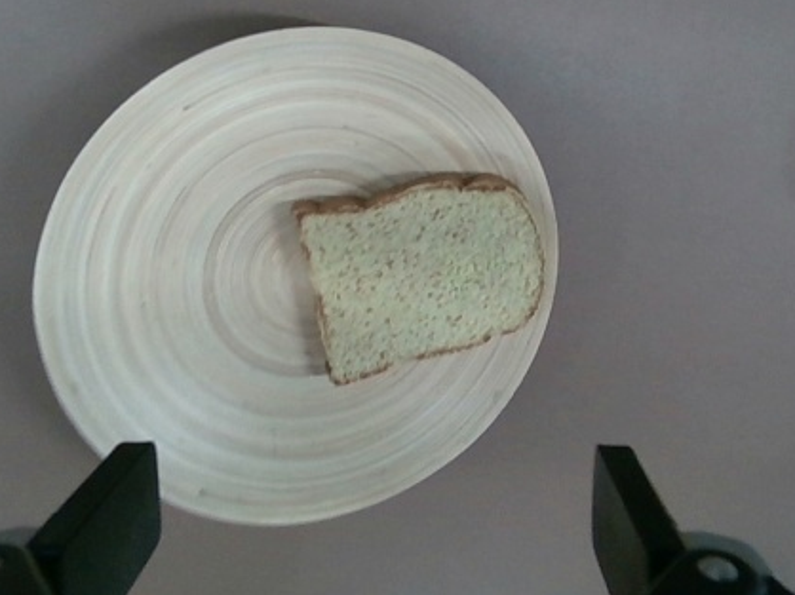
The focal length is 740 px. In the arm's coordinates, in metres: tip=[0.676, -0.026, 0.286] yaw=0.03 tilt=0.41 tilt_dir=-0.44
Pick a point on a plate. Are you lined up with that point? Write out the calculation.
Plate: at (170, 297)
Going straight down, the gripper lands at: (222, 202)
Gap right in the picture ~ -0.034 m
Gap up in the picture ~ -0.052 m
Picture right, in the arm's axes = (cos(yaw), sin(yaw)) = (cos(0.03), sin(0.03)) = (1.000, 0.030)
Picture up, in the arm's axes = (-sin(yaw), cos(yaw)) = (-0.030, 1.000)
Move = gap right * picture right + gap up * picture up = -0.034 * (1.000, 0.030) + (-0.052) * (-0.030, 1.000) = (-0.032, -0.053) m
Target = tip + move = (0.676, -0.026) + (-0.032, -0.053) = (0.644, -0.079) m
Distance to move = sqrt((-0.032)**2 + (-0.053)**2) = 0.062 m
Lined up (within 0.02 m)? 0.062 >= 0.02, so no
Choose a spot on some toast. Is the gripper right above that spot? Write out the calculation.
Toast: at (421, 274)
Going straight down, the gripper lands at: (222, 202)
Gap right in the picture ~ 0.109 m
Gap up in the picture ~ -0.052 m
Picture right, in the arm's axes = (cos(yaw), sin(yaw)) = (cos(0.03), sin(0.03)) = (1.000, 0.030)
Picture up, in the arm's axes = (-sin(yaw), cos(yaw)) = (-0.030, 1.000)
Move = gap right * picture right + gap up * picture up = 0.109 * (1.000, 0.030) + (-0.052) * (-0.030, 1.000) = (0.111, -0.049) m
Target = tip + move = (0.676, -0.026) + (0.111, -0.049) = (0.787, -0.075) m
Distance to move = sqrt(0.111**2 + (-0.049)**2) = 0.121 m
Lined up (within 0.02 m)? 0.121 >= 0.02, so no
